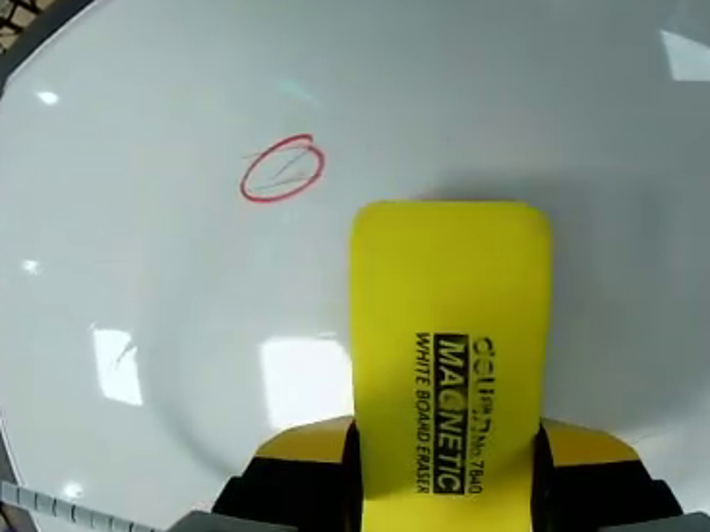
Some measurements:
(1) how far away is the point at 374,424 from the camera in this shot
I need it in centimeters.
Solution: It's 9.9cm away.
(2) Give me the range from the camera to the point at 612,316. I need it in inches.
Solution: Approximately 4.1in.
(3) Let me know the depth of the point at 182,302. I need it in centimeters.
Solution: Around 15.9cm.
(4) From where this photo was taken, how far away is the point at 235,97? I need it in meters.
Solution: Approximately 0.151m.
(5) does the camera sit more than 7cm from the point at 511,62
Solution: Yep.
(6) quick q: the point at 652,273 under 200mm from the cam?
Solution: Yep.
